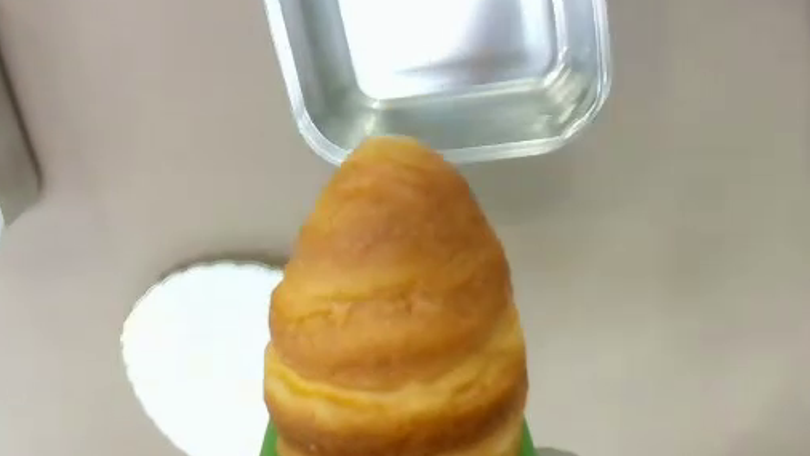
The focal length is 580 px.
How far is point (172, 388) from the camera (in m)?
0.41
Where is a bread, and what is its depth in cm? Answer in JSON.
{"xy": [397, 349], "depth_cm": 9.2}
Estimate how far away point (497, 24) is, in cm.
25.0
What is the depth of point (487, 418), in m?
0.10
